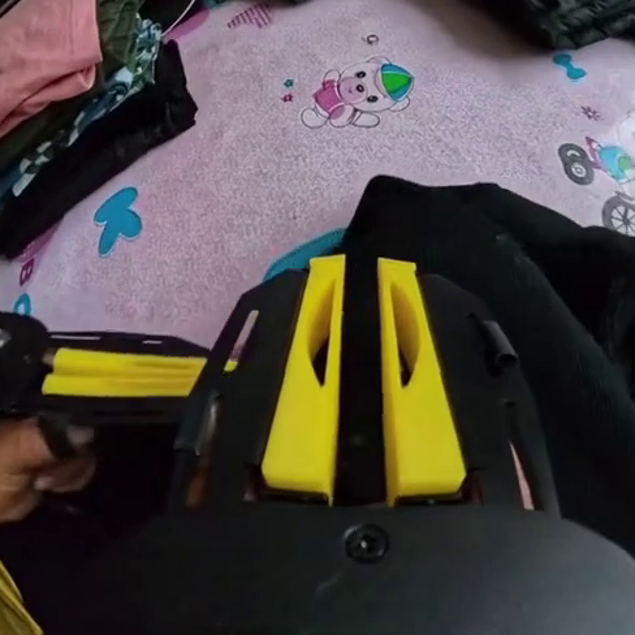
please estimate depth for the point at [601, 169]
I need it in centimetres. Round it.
27 cm

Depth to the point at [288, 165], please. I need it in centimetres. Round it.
37 cm

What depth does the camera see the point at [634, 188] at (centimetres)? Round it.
26 cm

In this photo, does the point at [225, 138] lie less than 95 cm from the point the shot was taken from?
Yes

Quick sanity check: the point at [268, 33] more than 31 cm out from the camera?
Yes

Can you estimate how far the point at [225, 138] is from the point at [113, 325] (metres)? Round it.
0.26 m

